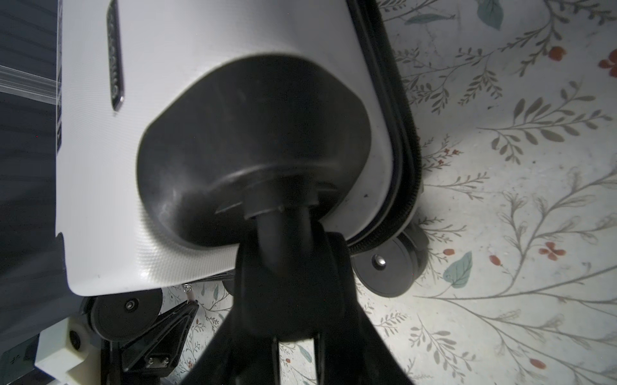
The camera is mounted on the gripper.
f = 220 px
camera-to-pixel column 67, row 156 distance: 15.3 centimetres
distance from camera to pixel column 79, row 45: 14.3 centimetres
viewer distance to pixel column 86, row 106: 12.8 centimetres
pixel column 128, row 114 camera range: 8.7 centimetres
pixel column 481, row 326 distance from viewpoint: 18.0 centimetres
